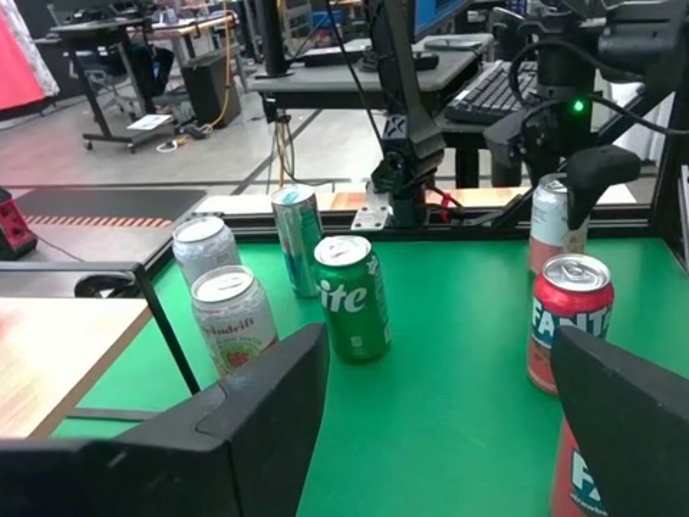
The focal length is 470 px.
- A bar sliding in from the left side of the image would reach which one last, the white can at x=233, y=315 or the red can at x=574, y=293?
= the red can
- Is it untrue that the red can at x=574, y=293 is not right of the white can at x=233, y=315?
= yes
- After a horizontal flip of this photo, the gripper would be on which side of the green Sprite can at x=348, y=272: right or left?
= left
